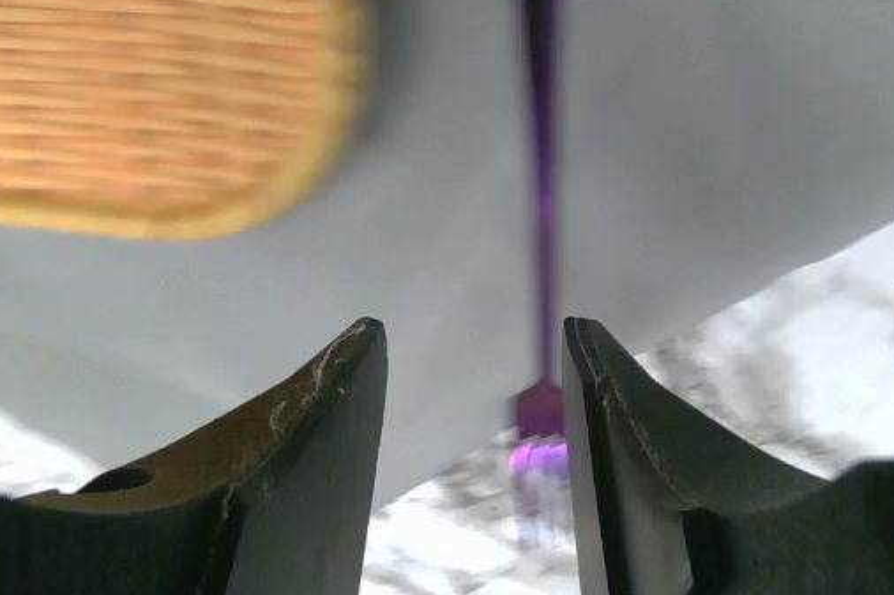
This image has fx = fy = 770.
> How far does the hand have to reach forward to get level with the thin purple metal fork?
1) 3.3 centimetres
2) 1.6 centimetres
1) 3.3 centimetres
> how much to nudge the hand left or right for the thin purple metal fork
right: 1.5 centimetres
